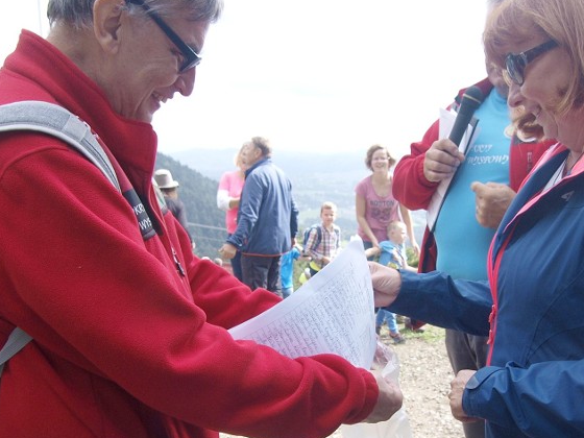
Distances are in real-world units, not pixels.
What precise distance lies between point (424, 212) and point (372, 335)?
140 cm

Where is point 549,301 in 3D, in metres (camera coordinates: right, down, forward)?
(0.56, 0.18, 1.37)

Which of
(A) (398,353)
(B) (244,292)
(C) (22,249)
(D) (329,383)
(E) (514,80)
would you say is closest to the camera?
(C) (22,249)

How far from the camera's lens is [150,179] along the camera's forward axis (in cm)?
148

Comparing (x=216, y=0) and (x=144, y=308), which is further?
(x=216, y=0)

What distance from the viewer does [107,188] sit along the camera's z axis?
3.73 feet

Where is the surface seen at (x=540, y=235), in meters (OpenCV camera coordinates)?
(0.56, 0.04, 1.44)

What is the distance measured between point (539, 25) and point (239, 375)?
40.3 inches

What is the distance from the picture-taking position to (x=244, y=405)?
1.20 meters

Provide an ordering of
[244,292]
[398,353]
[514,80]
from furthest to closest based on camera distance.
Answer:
[398,353] > [244,292] > [514,80]

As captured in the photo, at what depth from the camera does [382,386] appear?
1.43m

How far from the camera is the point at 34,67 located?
1286 millimetres

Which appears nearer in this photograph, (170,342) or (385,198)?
(170,342)

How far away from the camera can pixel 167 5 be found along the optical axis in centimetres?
134

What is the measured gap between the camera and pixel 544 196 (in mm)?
1452

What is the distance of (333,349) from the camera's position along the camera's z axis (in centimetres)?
147

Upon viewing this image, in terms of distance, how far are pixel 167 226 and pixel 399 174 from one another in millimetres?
1521

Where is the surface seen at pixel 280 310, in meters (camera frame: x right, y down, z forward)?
(-0.03, 0.20, 1.40)

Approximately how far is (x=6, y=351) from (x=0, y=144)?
1.28ft

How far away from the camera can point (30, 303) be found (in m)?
1.08

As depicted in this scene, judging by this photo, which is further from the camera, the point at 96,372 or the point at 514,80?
the point at 514,80

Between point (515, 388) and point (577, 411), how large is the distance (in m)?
0.13

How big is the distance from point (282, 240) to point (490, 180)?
4500 mm
